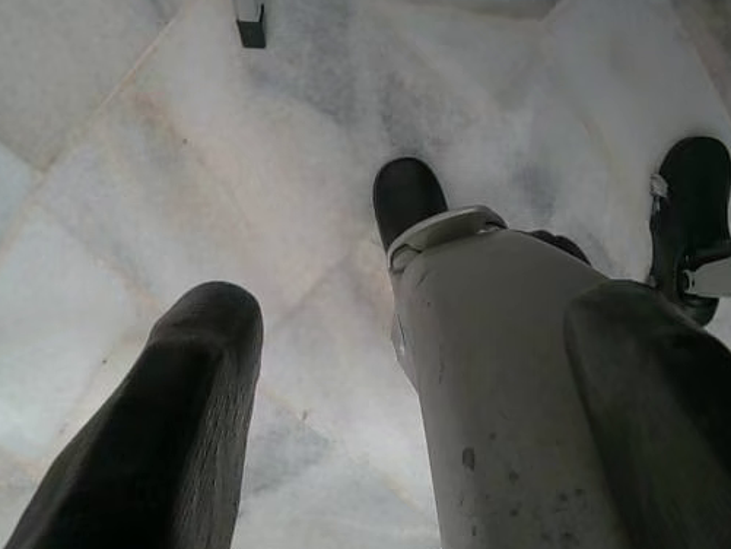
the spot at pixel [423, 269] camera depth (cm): 21
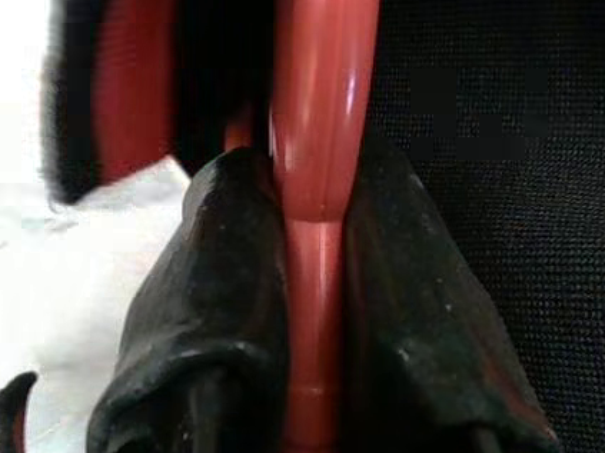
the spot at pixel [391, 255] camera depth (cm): 6
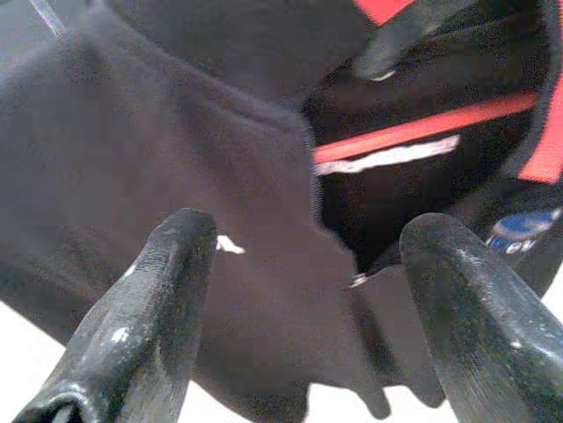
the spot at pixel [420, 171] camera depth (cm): 17
